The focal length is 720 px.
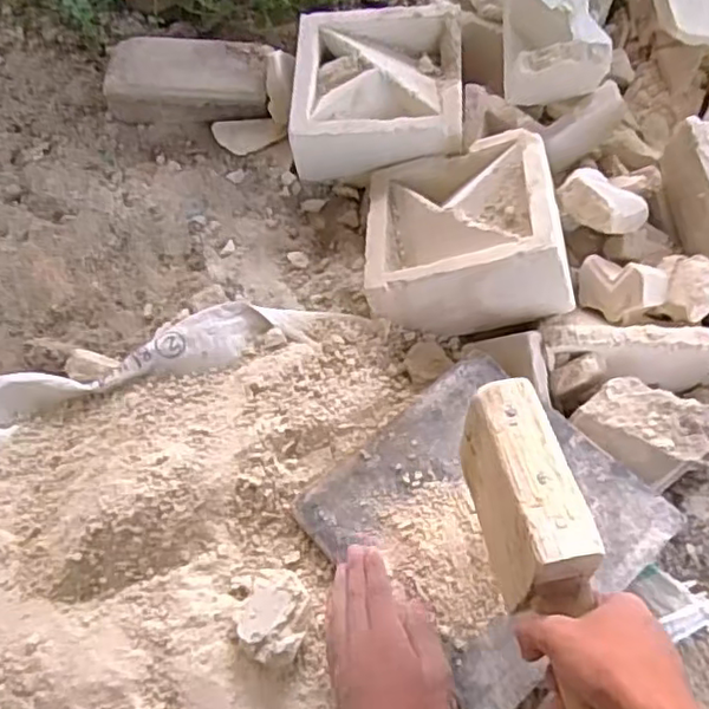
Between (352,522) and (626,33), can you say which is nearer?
(352,522)

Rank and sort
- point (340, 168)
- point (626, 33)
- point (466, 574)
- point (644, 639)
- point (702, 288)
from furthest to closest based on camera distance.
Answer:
point (626, 33) > point (340, 168) > point (702, 288) > point (466, 574) > point (644, 639)

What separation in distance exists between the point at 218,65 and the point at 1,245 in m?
0.34

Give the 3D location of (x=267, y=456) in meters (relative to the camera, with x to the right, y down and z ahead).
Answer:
(-0.079, 0.093, 0.659)

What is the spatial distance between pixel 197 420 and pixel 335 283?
227mm

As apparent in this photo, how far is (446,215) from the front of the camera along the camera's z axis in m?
0.77

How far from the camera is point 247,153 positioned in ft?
2.94

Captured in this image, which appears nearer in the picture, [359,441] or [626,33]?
[359,441]

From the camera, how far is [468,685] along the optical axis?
1.823ft

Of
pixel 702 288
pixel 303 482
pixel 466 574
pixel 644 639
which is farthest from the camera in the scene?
pixel 702 288

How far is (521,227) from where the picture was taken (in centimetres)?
75.4

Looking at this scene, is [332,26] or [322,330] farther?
[332,26]

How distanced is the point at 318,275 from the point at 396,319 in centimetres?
11.8

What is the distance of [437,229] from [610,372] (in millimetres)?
232

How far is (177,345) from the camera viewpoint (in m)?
0.74

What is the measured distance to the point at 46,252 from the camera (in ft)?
2.75

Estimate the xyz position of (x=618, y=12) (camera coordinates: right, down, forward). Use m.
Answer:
(0.359, -0.465, 0.985)

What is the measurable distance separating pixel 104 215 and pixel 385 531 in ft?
1.68

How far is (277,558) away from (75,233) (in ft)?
1.54

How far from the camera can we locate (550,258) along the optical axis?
0.68 m

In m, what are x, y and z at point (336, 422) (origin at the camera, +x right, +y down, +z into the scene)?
(-0.017, 0.064, 0.684)

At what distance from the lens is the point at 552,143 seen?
84.3cm

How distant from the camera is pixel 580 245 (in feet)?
2.72
